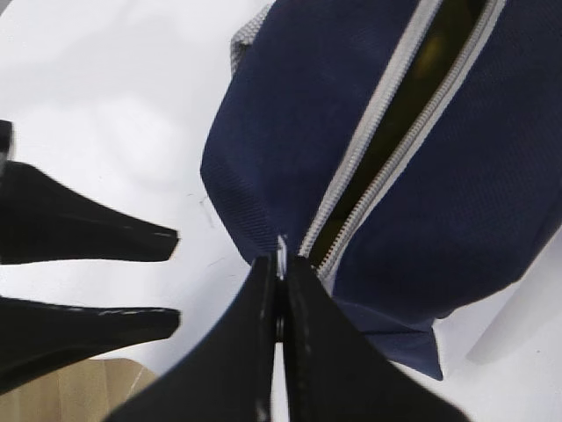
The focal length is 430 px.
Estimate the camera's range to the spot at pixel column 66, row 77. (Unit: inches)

approximately 20.2 inches

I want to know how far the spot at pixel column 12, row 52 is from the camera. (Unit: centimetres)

approximately 55.8 centimetres

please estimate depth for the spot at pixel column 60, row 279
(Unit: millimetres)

approximately 424 millimetres

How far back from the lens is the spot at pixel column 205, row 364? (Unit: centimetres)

approximately 7.0 centimetres

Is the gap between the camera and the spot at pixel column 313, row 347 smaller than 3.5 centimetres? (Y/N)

N

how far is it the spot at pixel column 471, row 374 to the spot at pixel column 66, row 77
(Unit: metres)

approximately 0.513 metres

